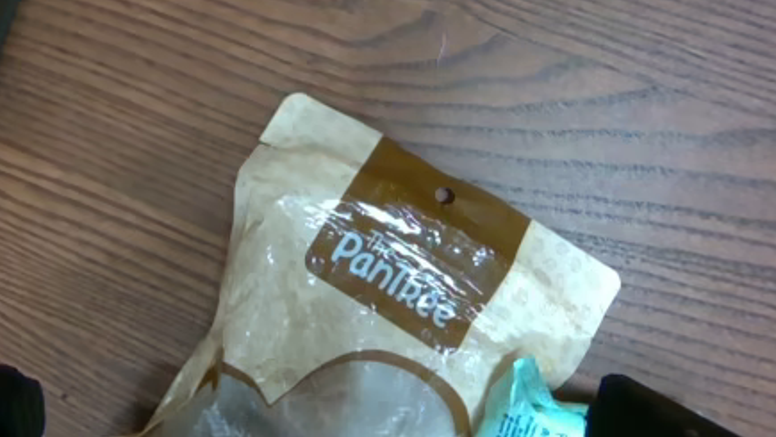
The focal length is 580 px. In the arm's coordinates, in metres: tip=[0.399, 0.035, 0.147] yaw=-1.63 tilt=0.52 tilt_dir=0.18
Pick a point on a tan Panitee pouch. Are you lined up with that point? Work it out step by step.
Tan Panitee pouch: pixel (400, 284)
Going straight down, the gripper lands at: (350, 298)
Error right in the image ≈ 0.019 m
Error up in the image ≈ 0.005 m
Image right, in the arm's axes = (cos(yaw), sin(yaw)) = (cos(-1.63), sin(-1.63)) = (-0.059, -0.998)
Image up, in the arm's axes = (-sin(yaw), cos(yaw)) = (0.998, -0.059)
Move = error right × image right + error up × image up = 0.019 × (-0.059, -0.998) + 0.005 × (0.998, -0.059) = (0.004, -0.019) m
Target = tip + move = (0.399, 0.035) + (0.004, -0.019) = (0.403, 0.016) m
Distance to move = √(0.004² + (-0.019)²) = 0.019 m
Lined up (within 0.02 m)? 0.019 < 0.02, so yes
